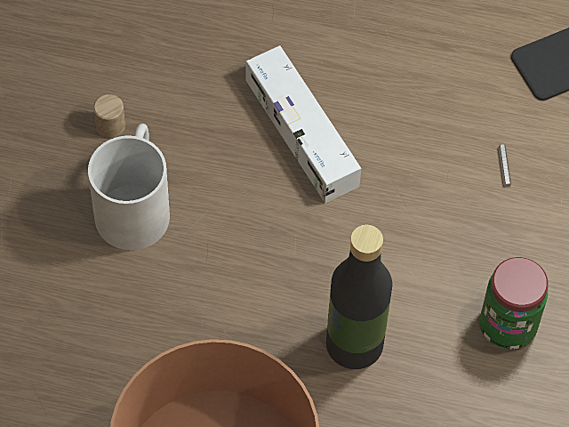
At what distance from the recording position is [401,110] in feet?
7.096

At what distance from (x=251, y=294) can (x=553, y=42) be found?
0.463 metres

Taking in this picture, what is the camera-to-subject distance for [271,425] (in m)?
1.975

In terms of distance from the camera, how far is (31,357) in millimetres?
2011

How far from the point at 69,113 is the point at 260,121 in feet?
0.693

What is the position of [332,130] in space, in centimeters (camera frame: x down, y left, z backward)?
(-9.0, -5.2, -210.0)

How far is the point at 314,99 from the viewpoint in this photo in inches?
83.41

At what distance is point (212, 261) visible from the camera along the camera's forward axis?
6.785ft

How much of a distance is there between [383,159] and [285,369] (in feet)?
1.117

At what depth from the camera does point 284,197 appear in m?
2.107

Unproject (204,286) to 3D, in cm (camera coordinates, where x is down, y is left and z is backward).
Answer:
(7.7, 8.4, -205.4)

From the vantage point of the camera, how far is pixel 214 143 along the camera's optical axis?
7.015 ft

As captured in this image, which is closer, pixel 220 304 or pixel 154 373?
pixel 154 373

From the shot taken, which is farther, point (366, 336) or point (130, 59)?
point (130, 59)

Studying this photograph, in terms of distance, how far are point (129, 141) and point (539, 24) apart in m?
0.511

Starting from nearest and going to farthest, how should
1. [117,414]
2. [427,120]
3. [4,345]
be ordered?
[117,414], [4,345], [427,120]

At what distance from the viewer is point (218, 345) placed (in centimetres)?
190.3
